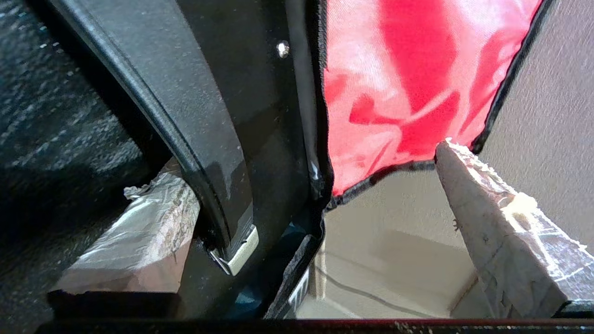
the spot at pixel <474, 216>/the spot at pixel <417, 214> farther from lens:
the spot at pixel <417, 214>
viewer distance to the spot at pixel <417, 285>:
20.9 inches
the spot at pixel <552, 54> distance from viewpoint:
9.4 inches
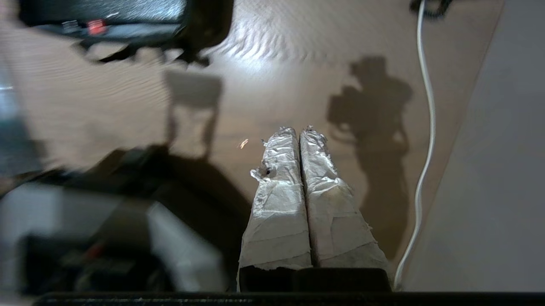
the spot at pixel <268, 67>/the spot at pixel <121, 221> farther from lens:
the spot at pixel <268, 67>
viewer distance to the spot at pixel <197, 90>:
25.3 inches
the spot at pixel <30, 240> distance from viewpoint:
20.0 inches
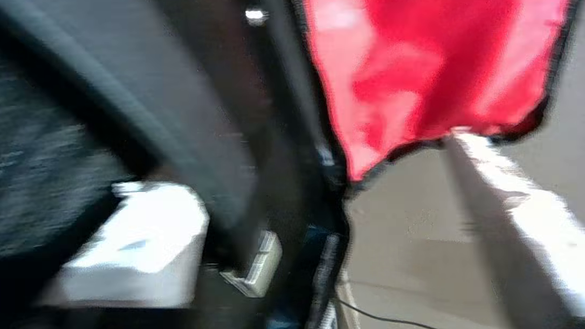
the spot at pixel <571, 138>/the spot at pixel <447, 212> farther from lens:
the spot at pixel <447, 212>
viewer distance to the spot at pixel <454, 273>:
18.7 inches
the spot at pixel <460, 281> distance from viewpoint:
19.0 inches
